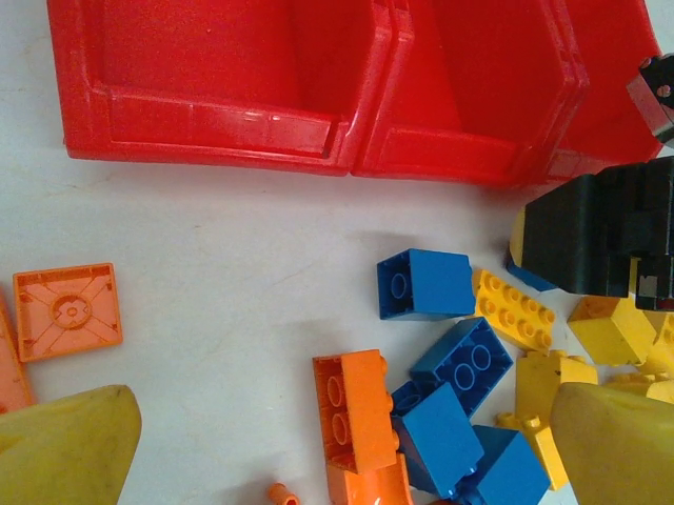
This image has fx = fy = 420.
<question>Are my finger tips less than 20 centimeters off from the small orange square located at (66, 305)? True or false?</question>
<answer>true</answer>
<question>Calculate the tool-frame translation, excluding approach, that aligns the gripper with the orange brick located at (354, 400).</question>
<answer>To center the orange brick located at (354, 400) on the tool axis, the gripper moves 0.5 centimeters right and 5.7 centimeters down.</answer>
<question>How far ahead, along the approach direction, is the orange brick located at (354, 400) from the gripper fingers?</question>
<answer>Close to 5.8 centimeters.</answer>
